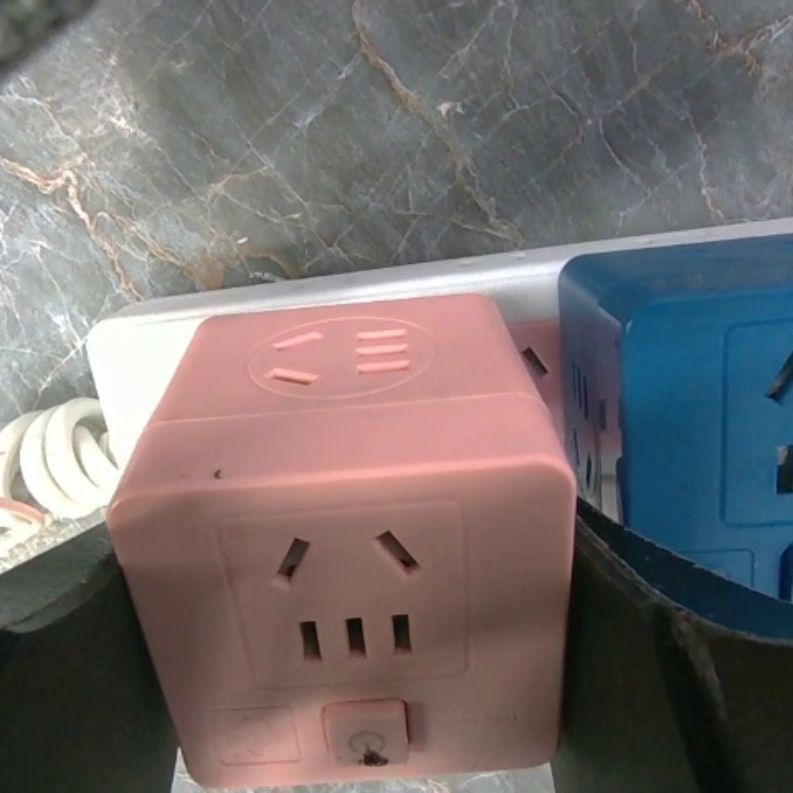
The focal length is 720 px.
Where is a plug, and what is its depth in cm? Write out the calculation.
Pixel: (341, 516)
Endpoints: (121, 560), (572, 525)
Span in pixels = √((572 - 121)² + (560 - 525)²) = 452 px
True span ≈ 5.7 cm
Depth = focal length · true span / span in pixels = 720 · 5.7 / 452 = 9.1 cm
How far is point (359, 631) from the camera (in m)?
0.099
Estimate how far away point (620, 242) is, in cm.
17.3
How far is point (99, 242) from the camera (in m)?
0.199
